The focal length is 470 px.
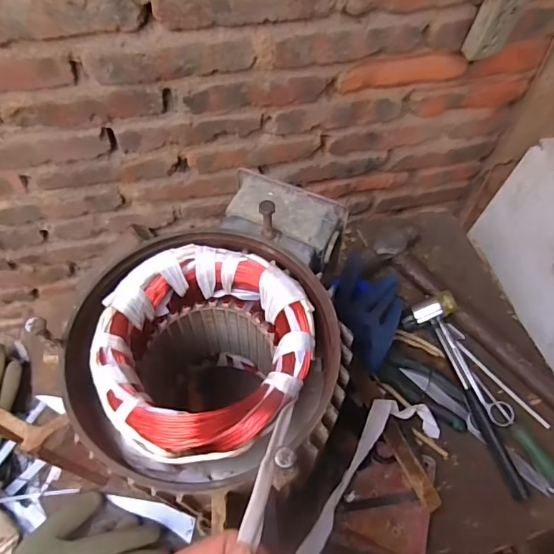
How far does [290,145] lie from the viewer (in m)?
0.83

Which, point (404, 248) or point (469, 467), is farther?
point (404, 248)

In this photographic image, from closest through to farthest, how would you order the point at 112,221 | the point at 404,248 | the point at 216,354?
the point at 216,354 → the point at 404,248 → the point at 112,221

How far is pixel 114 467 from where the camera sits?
0.34m

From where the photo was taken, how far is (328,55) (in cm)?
69.6

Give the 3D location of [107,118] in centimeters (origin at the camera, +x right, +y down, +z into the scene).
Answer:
(-25.2, -23.6, 70.4)

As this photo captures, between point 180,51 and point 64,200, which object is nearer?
point 180,51

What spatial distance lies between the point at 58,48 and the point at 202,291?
1.295 ft

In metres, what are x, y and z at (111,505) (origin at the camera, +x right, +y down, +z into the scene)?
(-0.195, 0.269, 0.557)

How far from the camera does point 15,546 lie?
52.0cm

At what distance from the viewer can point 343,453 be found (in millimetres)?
630

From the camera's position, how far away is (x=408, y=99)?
0.81m

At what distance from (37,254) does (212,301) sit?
617 mm

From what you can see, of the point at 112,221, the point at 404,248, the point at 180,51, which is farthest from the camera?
the point at 112,221

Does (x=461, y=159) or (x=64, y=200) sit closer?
(x=64, y=200)

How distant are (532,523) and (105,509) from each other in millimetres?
498

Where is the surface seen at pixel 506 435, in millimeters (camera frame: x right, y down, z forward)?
(290, 200, 598)

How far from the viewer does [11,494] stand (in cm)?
55.1

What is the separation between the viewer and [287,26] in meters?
0.64

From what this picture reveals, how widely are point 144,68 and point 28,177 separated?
277 mm

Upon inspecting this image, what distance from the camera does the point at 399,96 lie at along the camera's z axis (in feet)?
2.59

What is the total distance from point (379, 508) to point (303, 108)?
593mm

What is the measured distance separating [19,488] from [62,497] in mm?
49
